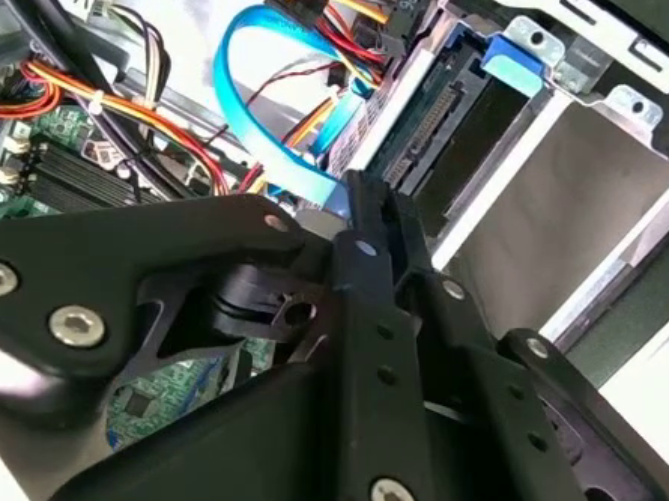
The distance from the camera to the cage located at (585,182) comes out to 9.8 in.
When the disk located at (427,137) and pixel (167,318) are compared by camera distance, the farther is the disk located at (427,137).
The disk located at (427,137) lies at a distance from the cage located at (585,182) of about 4.1 in.
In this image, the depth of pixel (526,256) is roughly 10.6 in.
